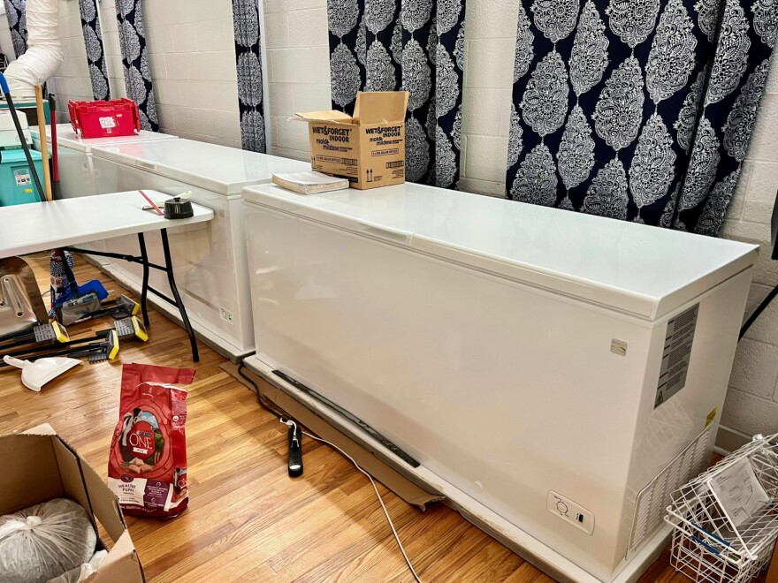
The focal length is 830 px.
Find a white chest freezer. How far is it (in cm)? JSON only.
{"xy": [202, 242], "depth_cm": 341.2}
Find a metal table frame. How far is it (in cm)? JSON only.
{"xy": [146, 285], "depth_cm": 357.1}
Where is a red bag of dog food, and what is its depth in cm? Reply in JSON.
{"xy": [150, 442], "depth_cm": 250.2}
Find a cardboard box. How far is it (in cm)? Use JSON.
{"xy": [362, 140], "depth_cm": 292.5}
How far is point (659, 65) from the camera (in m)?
2.486
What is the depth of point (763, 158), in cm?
248.6
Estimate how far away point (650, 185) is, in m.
2.588
